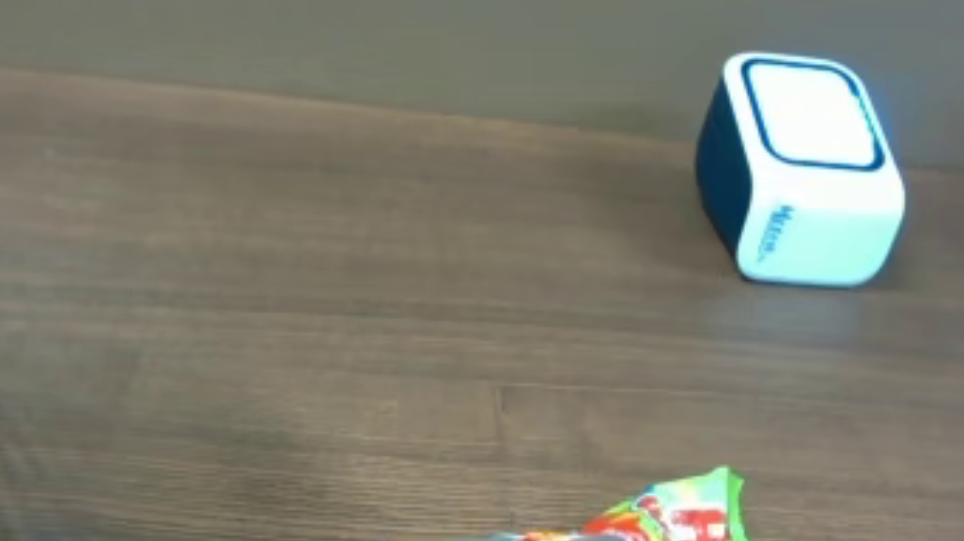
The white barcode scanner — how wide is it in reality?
around 0.107 m

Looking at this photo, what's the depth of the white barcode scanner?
around 0.480 m

